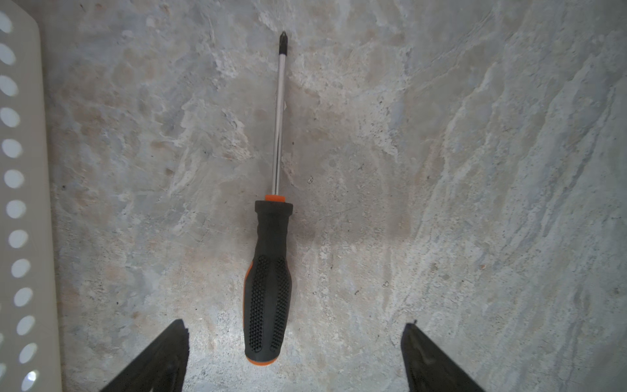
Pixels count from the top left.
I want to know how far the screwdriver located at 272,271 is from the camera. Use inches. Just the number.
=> 5
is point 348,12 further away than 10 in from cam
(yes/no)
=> no
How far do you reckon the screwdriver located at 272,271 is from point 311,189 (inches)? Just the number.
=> 2
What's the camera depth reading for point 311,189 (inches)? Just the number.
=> 6
